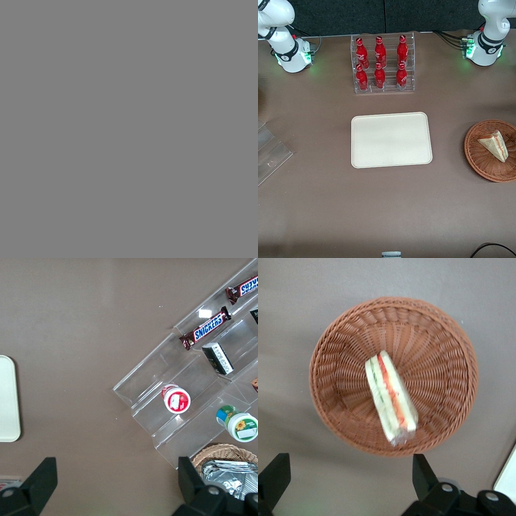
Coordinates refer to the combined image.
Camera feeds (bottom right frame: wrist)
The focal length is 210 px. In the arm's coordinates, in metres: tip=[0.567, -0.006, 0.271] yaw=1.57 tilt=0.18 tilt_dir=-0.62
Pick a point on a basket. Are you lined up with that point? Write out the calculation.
Basket: pixel (335, 398)
Where the gripper would land: (373, 383)
Offset right in the picture ≈ -0.080 m
Offset up in the picture ≈ -0.048 m
Picture right, in the arm's axes = (cos(yaw), sin(yaw)) = (cos(1.57), sin(1.57)) = (0.001, 1.000)
Picture up, in the arm's axes = (-sin(yaw), cos(yaw)) = (-1.000, 0.001)
Move = offset right × picture right + offset up × picture up = -0.080 × (0.001, 1.000) + (-0.048) × (-1.000, 0.001) = (0.048, -0.080) m
New position = tip + move = (0.567, -0.006) + (0.048, -0.080) = (0.615, -0.086) m
Length of the move = √(0.048² + (-0.080)²) = 0.093 m
Lined up (within 0.02 m)? 0.093 ≥ 0.02, so no
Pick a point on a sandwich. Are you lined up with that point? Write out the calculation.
Sandwich: pixel (391, 399)
Where the gripper would land: (373, 383)
Offset right in the picture ≈ 0.031 m
Offset up in the picture ≈ -0.019 m
Picture right, in the arm's axes = (cos(yaw), sin(yaw)) = (cos(1.57), sin(1.57)) = (0.001, 1.000)
Picture up, in the arm's axes = (-sin(yaw), cos(yaw)) = (-1.000, 0.001)
Move = offset right × picture right + offset up × picture up = 0.031 × (0.001, 1.000) + (-0.019) × (-1.000, 0.001) = (0.019, 0.031) m
New position = tip + move = (0.567, -0.006) + (0.019, 0.031) = (0.586, 0.025) m
Length of the move = √(0.019² + 0.031²) = 0.036 m
Lined up (within 0.02 m)? 0.036 ≥ 0.02, so no
